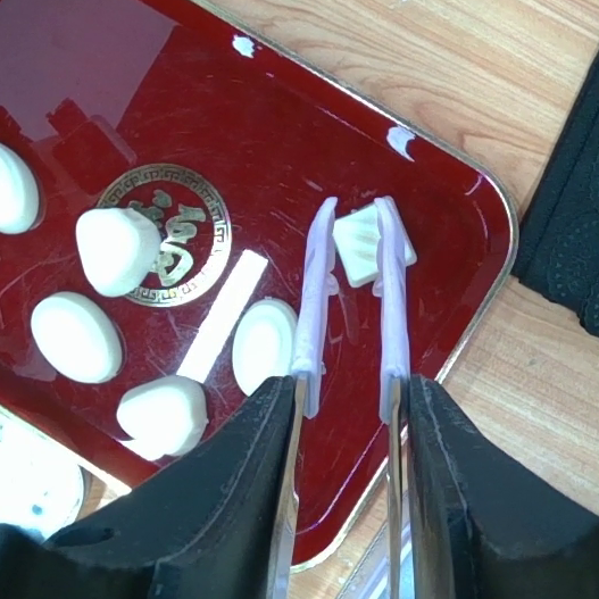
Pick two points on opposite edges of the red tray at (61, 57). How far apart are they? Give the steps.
True span ≈ 16.6 cm
Opposite edges: (36, 426), (266, 42)
Apparent span = sqrt((266 - 36)^2 + (426 - 42)^2) = 448 px
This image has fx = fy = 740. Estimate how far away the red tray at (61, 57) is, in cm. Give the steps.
Distance = focal length * true span / apparent span = 740 * 16.6 / 448 = 27.4 cm
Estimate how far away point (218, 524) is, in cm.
7.7
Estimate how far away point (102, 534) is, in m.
0.07
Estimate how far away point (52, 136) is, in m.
0.29
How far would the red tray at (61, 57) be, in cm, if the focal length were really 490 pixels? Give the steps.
Distance = focal length * true span / apparent span = 490 * 16.6 / 448 = 18.2 cm
